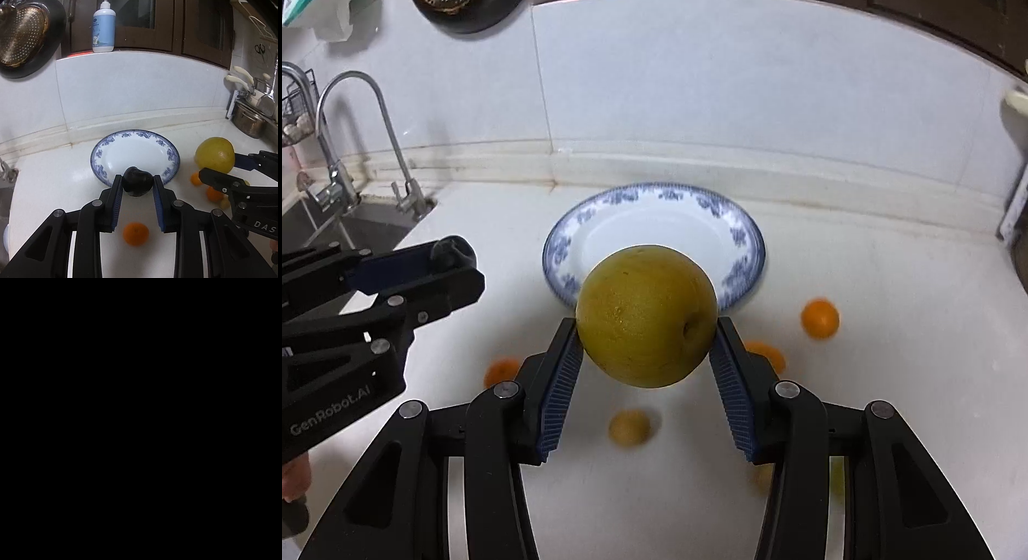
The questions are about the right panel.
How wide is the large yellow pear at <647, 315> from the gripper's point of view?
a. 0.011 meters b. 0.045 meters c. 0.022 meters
b

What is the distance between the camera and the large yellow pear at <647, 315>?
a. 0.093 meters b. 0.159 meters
a

